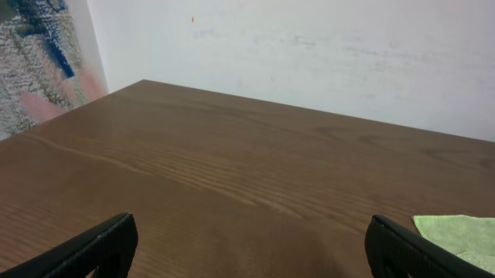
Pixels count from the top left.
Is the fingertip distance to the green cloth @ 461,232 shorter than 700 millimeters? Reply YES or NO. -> YES.
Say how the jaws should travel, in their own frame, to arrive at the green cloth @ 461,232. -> Right 263 millimeters, then down 169 millimeters, then forward 156 millimeters.
